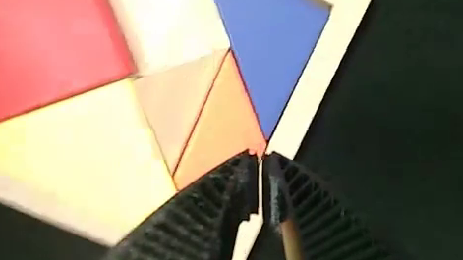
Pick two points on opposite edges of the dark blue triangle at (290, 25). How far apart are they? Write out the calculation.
Physical span ≈ 3.6 cm
Opposite edges: (230, 46), (329, 12)
Span in pixels = √((329 - 230)² + (46 - 12)²) = 105 px
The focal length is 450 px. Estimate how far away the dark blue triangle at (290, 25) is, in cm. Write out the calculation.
Depth = focal length × physical span / span in pixels = 450 × 3.6 / 105 = 15.4 cm
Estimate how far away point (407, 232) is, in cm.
17.5
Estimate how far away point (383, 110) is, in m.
0.165
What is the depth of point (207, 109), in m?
0.157
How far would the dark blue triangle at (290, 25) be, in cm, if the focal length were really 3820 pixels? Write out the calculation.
Depth = focal length × physical span / span in pixels = 3820 × 3.6 / 105 = 131.0 cm
